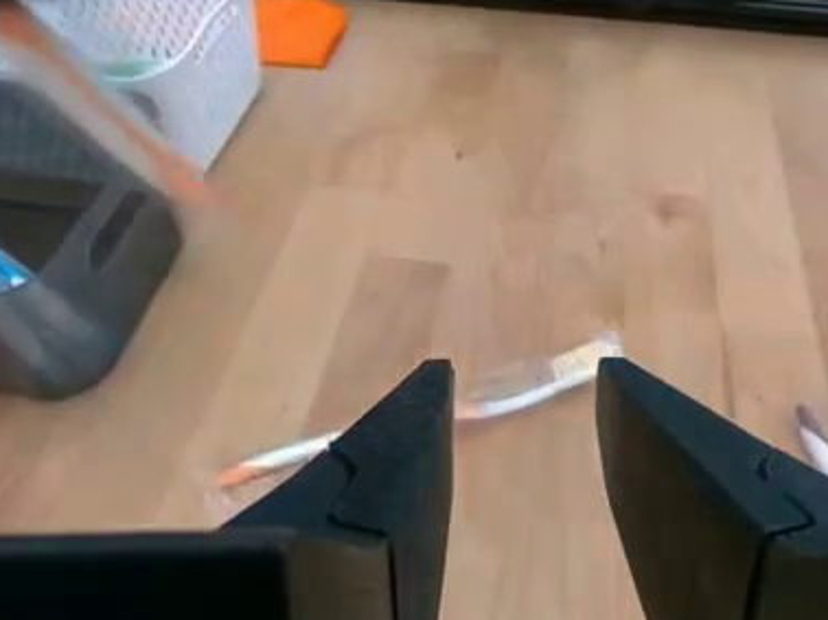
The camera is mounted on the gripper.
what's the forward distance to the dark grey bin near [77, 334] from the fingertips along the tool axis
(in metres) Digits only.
0.180
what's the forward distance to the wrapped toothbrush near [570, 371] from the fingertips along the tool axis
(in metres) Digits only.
0.200
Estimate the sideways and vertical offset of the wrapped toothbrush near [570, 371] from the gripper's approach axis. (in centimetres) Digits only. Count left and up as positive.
-4.4, -10.8
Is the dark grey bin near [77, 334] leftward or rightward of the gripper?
left
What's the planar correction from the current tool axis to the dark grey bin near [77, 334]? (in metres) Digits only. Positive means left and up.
0.175, -0.080
